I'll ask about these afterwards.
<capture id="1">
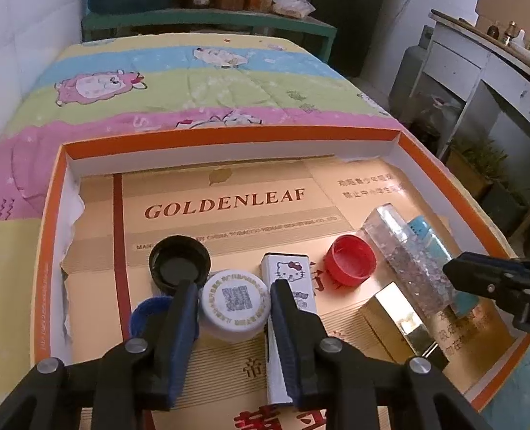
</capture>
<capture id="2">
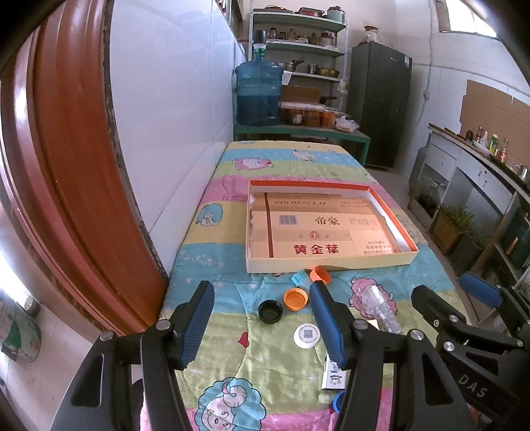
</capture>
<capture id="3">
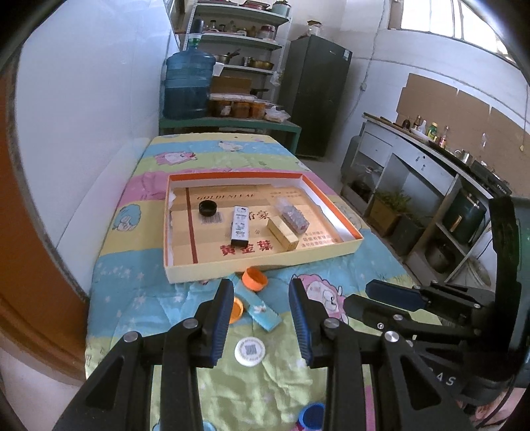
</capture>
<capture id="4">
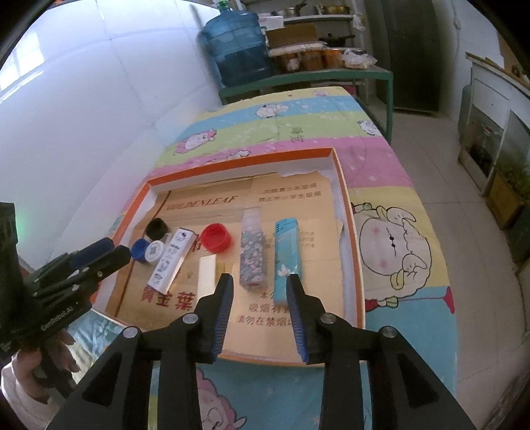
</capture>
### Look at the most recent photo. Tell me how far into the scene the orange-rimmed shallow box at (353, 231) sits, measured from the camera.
Looks like 15.3 centimeters.

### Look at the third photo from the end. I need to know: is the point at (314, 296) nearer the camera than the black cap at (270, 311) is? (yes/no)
Yes.

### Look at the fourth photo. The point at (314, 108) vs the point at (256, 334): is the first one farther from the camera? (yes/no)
Yes.

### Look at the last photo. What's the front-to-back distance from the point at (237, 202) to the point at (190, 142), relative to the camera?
19.7 centimeters behind.

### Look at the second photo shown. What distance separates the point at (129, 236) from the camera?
Approximately 19.2 centimeters.

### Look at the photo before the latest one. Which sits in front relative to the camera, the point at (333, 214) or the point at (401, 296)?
The point at (401, 296) is closest.

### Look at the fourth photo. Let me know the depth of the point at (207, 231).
Maybe 21.4 centimeters.

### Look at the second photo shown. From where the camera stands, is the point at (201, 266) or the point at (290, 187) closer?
It looks like the point at (201, 266) is nearer.

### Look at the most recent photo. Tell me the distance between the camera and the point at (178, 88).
52.3 centimeters from the camera.

